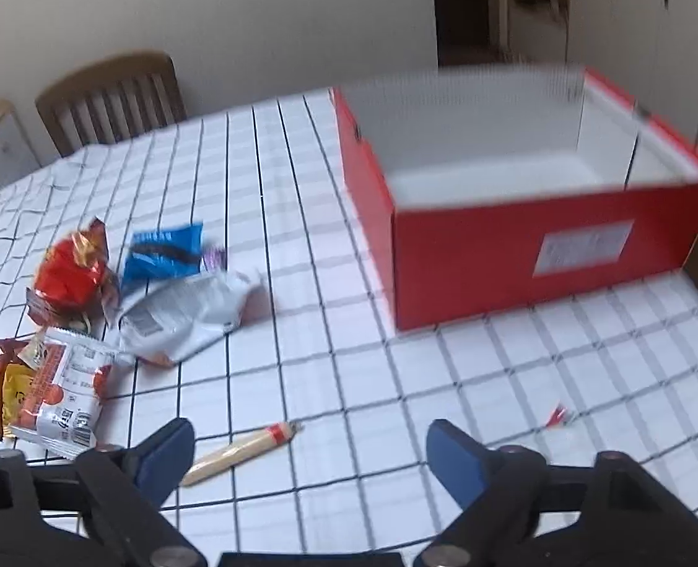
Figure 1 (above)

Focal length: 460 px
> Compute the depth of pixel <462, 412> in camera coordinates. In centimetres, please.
27.1
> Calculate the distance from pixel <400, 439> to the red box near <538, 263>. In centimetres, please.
14.5
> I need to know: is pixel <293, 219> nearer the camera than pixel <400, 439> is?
no
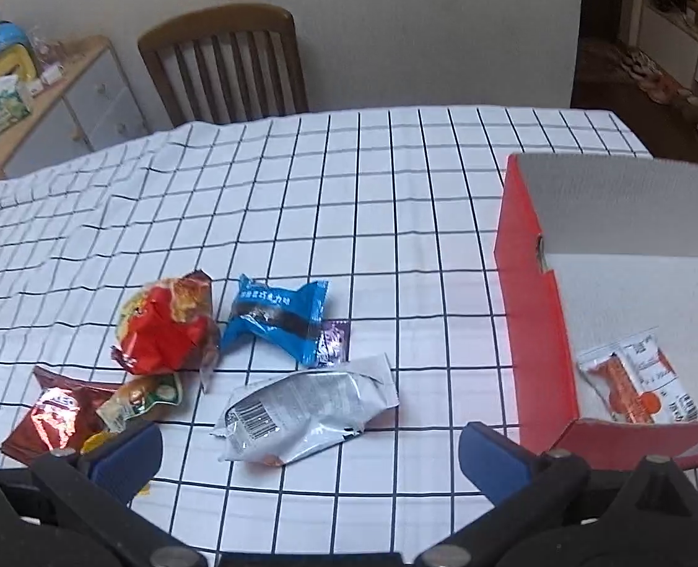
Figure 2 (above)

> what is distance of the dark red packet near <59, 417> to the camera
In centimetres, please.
28.2
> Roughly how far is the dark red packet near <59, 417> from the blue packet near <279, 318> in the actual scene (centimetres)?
18.4
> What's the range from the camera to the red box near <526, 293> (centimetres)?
28.0
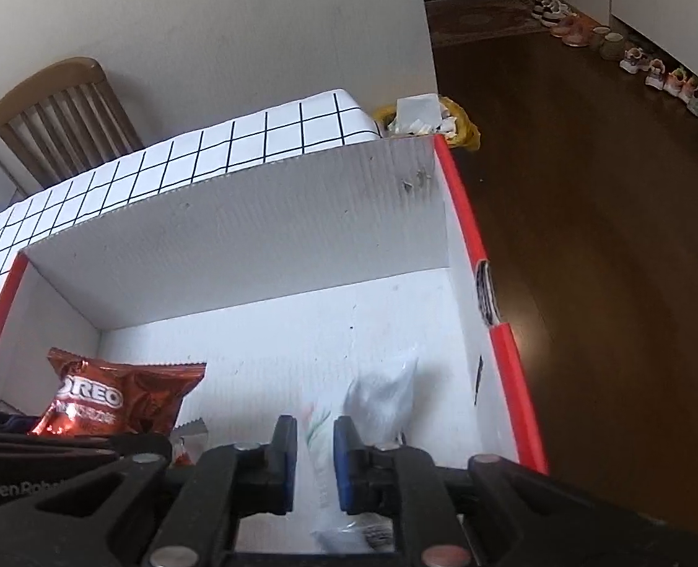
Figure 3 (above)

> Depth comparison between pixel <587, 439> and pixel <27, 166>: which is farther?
pixel <27, 166>
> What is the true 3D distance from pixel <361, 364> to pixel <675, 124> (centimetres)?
184.0
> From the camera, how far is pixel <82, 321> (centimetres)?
30.1
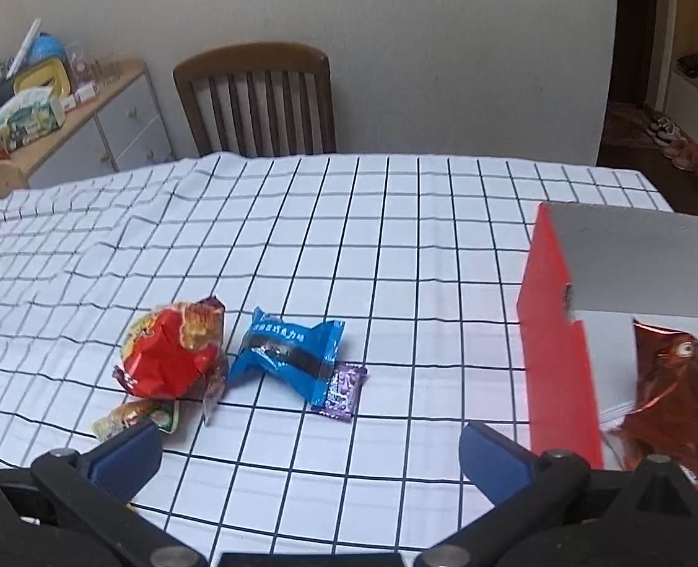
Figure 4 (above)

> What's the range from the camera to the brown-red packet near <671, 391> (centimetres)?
21.2
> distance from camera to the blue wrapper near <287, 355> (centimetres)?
31.2
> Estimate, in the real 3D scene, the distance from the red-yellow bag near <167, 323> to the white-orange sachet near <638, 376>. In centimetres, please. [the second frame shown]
33.0
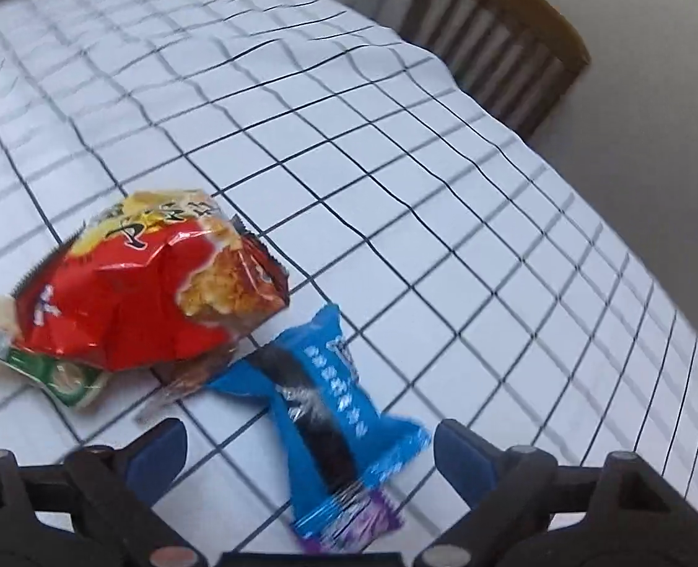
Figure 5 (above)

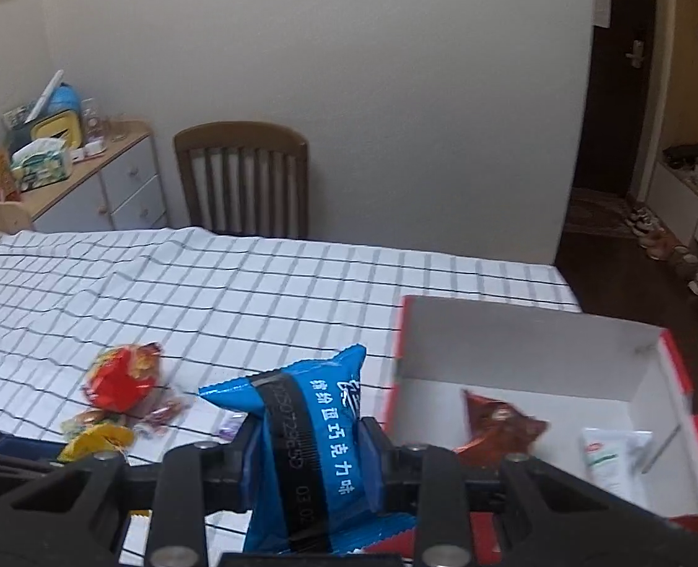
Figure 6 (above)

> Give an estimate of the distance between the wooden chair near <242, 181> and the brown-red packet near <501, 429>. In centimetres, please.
114.2
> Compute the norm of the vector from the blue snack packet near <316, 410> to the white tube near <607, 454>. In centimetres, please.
33.8
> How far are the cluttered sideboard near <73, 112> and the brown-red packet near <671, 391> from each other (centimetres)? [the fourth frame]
113.2
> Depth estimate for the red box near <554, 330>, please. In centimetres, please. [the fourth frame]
25.4
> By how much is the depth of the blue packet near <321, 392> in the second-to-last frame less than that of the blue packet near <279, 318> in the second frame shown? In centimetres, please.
15.3
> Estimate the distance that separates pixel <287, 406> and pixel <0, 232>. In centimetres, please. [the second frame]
53.6
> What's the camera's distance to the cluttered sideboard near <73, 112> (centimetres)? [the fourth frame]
86.5
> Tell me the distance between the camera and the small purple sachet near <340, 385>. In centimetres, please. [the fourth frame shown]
31.8
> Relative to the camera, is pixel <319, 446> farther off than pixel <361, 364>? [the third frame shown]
no
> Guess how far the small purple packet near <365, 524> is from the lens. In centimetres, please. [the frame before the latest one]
17.3
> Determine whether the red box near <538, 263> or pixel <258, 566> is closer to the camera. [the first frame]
pixel <258, 566>
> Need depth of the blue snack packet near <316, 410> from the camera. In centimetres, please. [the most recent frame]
12.7
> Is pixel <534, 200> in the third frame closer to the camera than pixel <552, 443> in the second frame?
no
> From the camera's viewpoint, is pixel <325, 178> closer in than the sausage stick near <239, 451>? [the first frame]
no
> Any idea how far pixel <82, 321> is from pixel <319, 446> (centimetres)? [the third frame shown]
21.0
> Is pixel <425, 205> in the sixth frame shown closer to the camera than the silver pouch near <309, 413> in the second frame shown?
no
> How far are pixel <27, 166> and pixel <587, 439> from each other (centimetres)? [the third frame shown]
158.2
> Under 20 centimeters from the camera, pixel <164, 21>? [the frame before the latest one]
no
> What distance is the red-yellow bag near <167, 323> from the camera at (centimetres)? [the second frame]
30.8
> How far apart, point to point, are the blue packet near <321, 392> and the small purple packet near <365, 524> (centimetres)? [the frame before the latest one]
6.1
